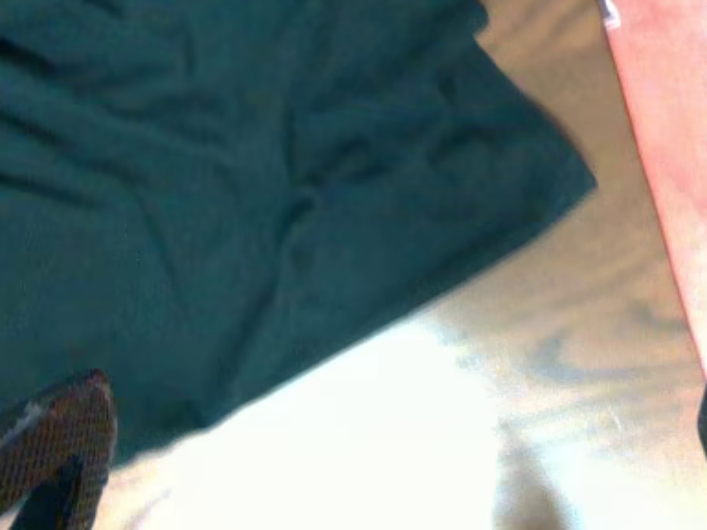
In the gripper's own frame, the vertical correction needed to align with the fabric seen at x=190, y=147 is 2.7 inches down.
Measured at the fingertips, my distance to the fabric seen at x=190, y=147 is 14.0 inches.
